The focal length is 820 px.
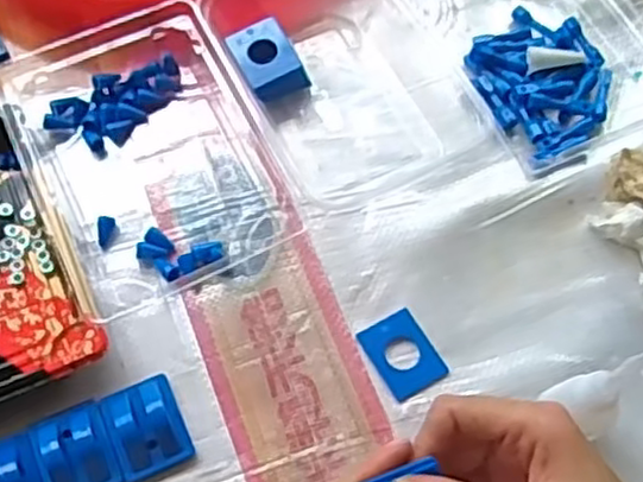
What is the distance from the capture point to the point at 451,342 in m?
0.42

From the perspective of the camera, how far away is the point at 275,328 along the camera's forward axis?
42.0cm

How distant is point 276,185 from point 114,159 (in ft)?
0.32

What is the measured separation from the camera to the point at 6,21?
1.710ft

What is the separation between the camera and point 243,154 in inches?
18.28

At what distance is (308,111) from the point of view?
491 millimetres

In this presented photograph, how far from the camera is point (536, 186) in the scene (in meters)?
0.46

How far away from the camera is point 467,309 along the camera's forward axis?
42.9cm

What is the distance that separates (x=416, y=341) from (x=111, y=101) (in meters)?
0.22

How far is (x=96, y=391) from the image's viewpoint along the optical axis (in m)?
0.40

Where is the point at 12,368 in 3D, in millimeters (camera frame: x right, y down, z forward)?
(-152, 63, 409)

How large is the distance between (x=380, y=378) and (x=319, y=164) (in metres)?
0.13

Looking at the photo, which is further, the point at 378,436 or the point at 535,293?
the point at 535,293

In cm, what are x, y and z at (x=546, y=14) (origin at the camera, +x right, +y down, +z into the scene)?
(14.5, -14.6, 52.3)

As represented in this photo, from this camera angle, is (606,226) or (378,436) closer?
(378,436)

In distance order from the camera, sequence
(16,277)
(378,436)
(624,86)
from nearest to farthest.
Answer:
(378,436) < (16,277) < (624,86)

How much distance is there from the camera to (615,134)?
476 millimetres

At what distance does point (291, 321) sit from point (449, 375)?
3.37 inches

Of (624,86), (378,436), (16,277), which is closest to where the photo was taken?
(378,436)

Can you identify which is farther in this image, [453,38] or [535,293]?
[453,38]

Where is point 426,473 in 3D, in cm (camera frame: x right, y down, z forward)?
(4.2, 9.4, 32.6)

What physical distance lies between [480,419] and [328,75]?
249mm

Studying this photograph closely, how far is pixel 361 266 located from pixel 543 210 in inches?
4.28
